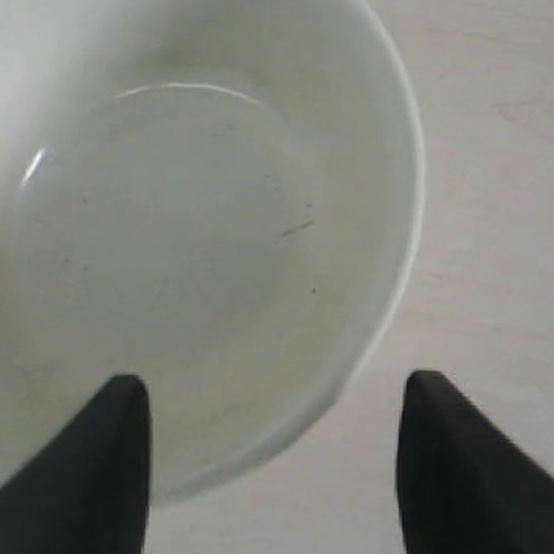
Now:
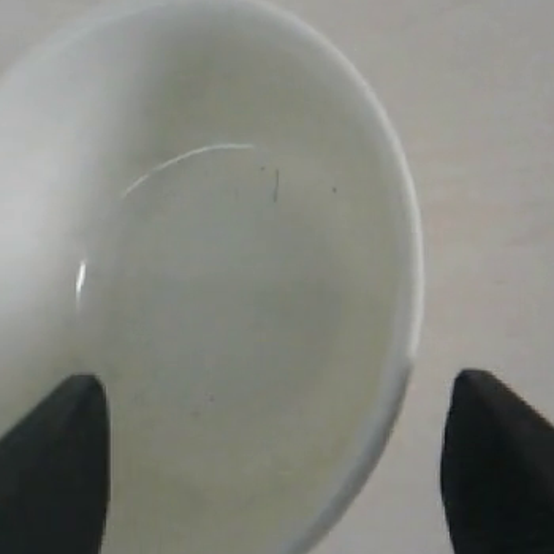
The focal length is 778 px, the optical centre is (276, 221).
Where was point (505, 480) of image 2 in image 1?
on the gripper
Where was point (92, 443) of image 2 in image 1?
on the gripper
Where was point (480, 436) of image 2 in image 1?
on the gripper
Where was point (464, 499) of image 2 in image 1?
on the gripper
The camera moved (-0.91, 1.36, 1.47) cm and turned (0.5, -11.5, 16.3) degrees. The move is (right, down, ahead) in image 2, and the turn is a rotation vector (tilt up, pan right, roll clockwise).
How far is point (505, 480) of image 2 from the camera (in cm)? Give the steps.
In image 1: it moves with the camera, so can't triangulate
Depth ≈ 9.4 cm
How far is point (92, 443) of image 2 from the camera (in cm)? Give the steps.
In image 1: it moves with the camera, so can't triangulate
Depth ≈ 11.0 cm
